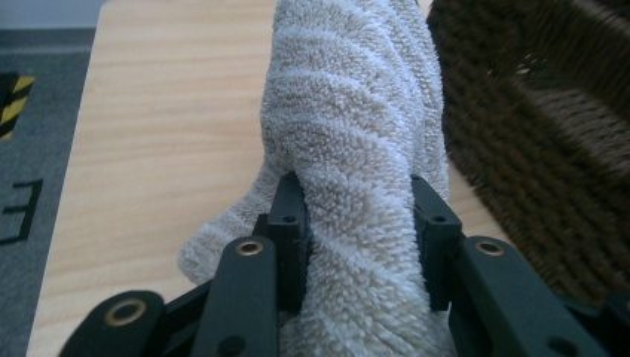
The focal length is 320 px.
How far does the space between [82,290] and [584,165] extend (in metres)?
0.26

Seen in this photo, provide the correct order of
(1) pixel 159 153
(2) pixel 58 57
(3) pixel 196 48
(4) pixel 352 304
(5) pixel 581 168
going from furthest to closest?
(2) pixel 58 57 > (3) pixel 196 48 > (1) pixel 159 153 > (5) pixel 581 168 > (4) pixel 352 304

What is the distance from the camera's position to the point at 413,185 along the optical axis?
93mm

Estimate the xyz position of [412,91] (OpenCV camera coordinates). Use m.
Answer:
(0.029, -0.026, 0.096)

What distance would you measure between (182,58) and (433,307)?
302 mm

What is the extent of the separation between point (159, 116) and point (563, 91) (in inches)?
14.64

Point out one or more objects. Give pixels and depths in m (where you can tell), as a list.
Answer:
- beige ribbed towel [349,112]: 0.085 m
- basket [550,112]

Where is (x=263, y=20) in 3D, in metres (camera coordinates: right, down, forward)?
(-0.059, -0.179, 0.364)

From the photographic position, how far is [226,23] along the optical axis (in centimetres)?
35.0

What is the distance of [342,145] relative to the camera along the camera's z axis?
84mm

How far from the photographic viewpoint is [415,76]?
10.0cm

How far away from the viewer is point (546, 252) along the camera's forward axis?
0.632 ft

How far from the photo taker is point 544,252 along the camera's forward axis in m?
0.19

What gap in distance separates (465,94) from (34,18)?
5.259 ft

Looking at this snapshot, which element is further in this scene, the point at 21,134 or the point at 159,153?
the point at 21,134

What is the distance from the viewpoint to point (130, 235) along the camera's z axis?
0.595ft

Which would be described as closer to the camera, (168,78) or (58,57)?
(168,78)

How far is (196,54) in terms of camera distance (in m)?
0.30
